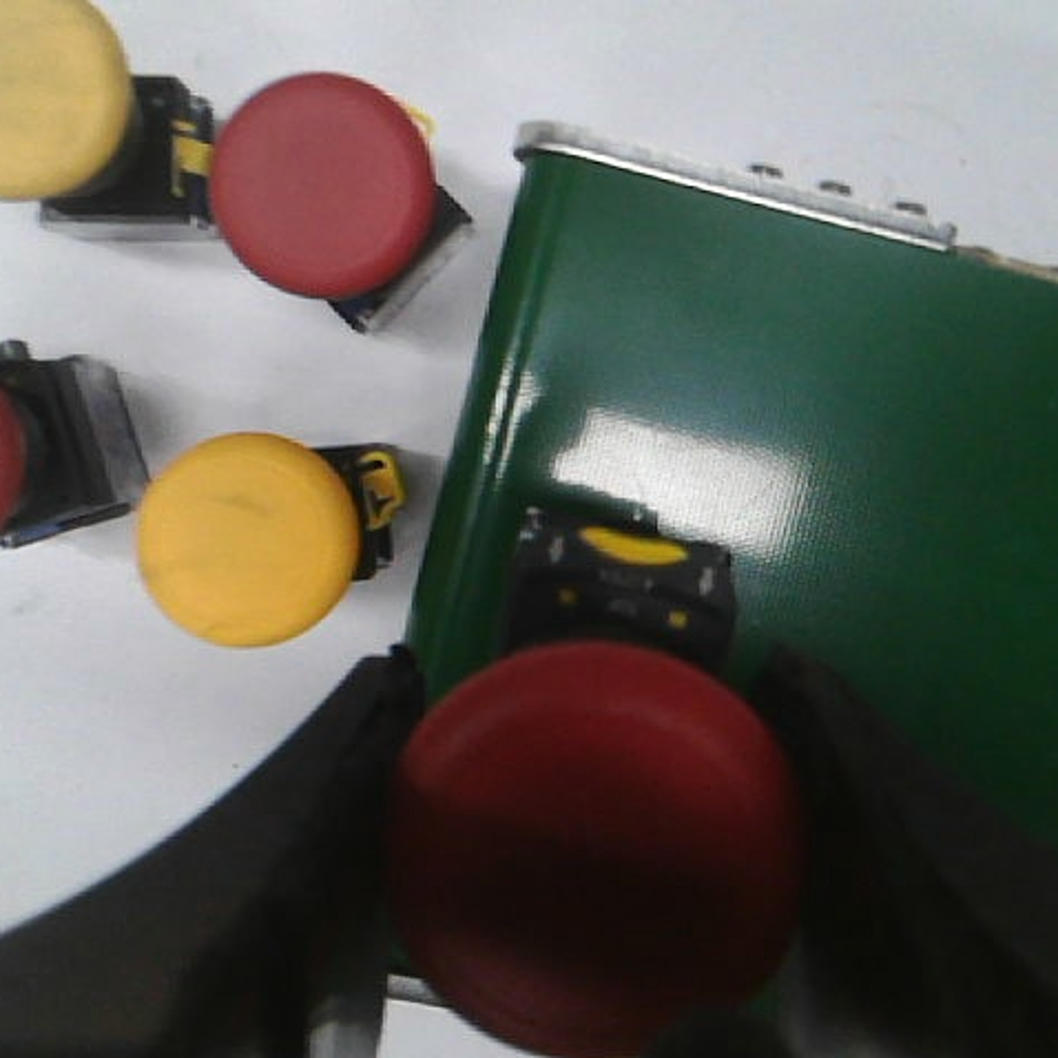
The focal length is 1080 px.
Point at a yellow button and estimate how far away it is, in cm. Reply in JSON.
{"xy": [249, 530], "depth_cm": 18.9}
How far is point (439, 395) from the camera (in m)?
0.262
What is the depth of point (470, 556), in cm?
19.6
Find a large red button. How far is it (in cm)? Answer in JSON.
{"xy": [598, 817], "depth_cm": 10.0}
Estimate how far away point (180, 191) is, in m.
0.225
